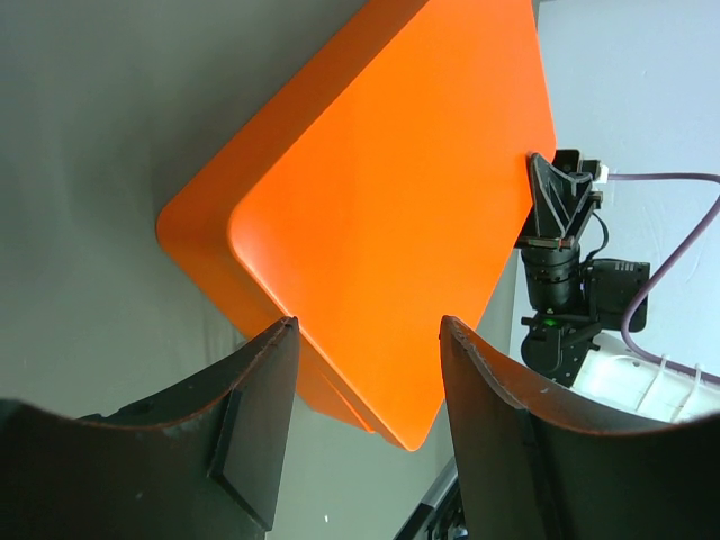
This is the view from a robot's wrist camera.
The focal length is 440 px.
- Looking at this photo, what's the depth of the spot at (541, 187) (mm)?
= 372
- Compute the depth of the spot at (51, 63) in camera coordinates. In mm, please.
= 157
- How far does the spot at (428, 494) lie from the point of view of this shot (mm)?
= 573
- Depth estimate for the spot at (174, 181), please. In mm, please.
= 205
